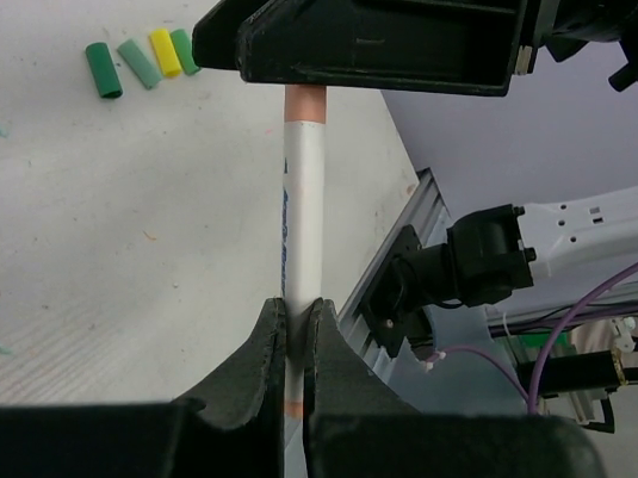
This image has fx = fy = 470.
estimated 3D distance, the point at (243, 368) to the point at (202, 87) - 303 mm
closer to viewer the point at (202, 87) vs the point at (413, 253) - the point at (202, 87)
the point at (308, 42) compared to the point at (243, 368), nearer - the point at (243, 368)
the point at (228, 53) camera range - 146 mm
the point at (621, 414) depth value - 2409 mm
the point at (413, 253) / the point at (228, 53) distance - 393 mm
